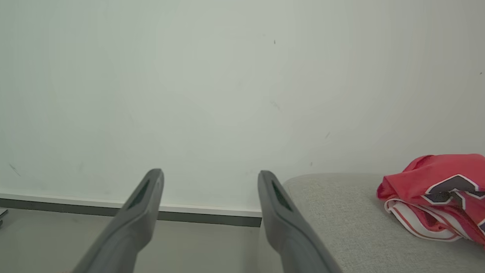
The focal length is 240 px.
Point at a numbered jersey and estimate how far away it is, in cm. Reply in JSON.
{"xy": [461, 197], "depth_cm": 25.6}
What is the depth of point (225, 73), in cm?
65.4
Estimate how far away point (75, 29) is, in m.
0.646
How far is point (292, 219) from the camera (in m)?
0.079
